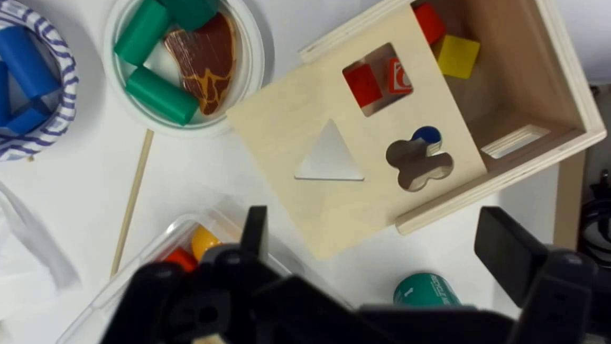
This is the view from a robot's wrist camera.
Give me the range from the camera to the spot at pixel (445,299). Roughly is fine. Answer in a sentence.
Its depth is about 40 cm.
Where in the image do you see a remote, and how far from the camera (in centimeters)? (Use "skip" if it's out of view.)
skip
